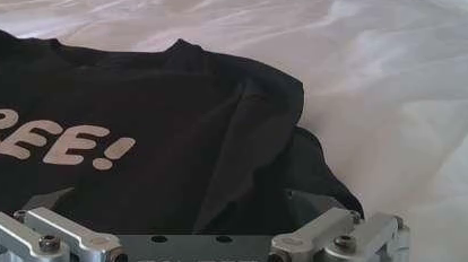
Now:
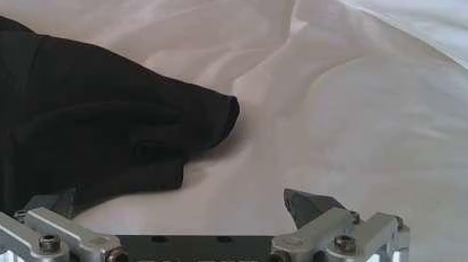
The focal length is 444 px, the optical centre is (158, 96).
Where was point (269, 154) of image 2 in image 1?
out of view
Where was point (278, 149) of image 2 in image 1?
out of view
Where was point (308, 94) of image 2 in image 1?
out of view
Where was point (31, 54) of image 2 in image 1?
[295, 93]
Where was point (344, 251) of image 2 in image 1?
on the gripper
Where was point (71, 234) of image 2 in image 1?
on the gripper
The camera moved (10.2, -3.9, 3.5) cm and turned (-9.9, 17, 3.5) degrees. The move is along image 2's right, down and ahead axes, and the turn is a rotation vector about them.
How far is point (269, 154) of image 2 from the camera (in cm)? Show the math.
Same point in image 1: out of view, so can't triangulate
Estimated depth ~ 27.6 cm
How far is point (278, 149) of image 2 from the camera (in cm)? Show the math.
Same point in image 1: out of view, so can't triangulate
Estimated depth ~ 28.0 cm
